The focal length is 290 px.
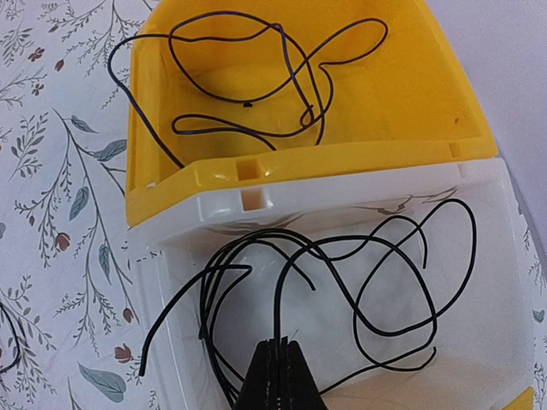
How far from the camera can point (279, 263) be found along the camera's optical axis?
161mm

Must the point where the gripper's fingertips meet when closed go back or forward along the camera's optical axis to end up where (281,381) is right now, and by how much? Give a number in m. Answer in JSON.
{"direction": "back", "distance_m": 0.023}

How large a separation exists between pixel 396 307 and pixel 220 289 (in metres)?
0.11

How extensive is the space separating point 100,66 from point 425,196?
0.23m

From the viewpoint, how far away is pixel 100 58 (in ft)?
0.59

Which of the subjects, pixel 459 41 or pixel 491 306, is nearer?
pixel 491 306

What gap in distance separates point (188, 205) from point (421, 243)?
154 mm

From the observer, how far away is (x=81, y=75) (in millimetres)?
173

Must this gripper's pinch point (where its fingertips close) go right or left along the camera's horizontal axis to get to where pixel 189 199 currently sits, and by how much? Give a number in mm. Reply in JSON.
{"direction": "left", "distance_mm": 28}

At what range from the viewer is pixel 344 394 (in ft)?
0.46

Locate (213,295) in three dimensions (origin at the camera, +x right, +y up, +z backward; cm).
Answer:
(-3.3, -5.0, -15.0)

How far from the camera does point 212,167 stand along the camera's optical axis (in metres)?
0.09

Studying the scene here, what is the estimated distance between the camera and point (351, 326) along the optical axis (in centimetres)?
15.7

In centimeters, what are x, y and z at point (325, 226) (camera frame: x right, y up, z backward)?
(2.8, -1.3, -15.9)

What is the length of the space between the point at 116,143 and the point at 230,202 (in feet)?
0.41

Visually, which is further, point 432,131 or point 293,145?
point 293,145

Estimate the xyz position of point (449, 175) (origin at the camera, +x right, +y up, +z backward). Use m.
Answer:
(0.071, 0.011, -0.104)

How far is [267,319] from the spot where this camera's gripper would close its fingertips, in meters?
0.06

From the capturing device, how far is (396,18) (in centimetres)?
15.5

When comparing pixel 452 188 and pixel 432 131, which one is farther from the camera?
pixel 432 131

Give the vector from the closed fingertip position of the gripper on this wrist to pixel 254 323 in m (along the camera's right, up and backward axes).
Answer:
(-0.013, -0.014, -0.059)

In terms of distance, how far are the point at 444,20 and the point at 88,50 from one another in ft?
1.08

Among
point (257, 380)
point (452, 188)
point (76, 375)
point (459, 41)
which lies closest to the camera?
point (257, 380)

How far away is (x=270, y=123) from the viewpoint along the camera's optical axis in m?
0.18

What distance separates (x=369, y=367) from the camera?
0.15m

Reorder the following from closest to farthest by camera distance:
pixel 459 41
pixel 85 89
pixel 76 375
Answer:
pixel 76 375 < pixel 85 89 < pixel 459 41

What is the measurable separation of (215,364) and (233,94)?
16.4cm
